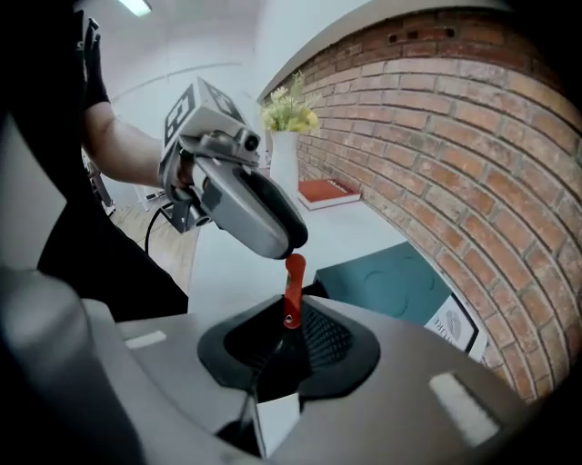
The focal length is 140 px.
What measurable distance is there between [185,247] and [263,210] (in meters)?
1.513

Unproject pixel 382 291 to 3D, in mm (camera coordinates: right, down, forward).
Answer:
(138, 97, 183)

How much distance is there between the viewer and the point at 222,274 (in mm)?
266

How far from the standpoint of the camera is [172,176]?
95mm

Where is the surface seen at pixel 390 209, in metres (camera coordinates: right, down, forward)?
(0.338, -0.074, 0.423)

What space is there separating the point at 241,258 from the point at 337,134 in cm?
68.2

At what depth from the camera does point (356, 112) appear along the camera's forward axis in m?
0.429

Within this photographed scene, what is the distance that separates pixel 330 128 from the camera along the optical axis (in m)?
0.604

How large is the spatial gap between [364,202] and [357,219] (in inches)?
5.57

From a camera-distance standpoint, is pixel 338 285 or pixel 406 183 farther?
pixel 406 183

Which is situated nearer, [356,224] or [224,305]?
[224,305]

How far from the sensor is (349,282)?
19.6 cm

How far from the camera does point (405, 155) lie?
1.051 feet

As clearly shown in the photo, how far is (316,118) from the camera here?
31.0 cm

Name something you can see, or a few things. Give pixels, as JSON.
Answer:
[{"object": "red utility knife", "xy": [294, 281]}]

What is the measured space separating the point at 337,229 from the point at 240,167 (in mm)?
335

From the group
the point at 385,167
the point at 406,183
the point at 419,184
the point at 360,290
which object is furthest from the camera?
the point at 385,167

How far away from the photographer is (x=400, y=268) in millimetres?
215
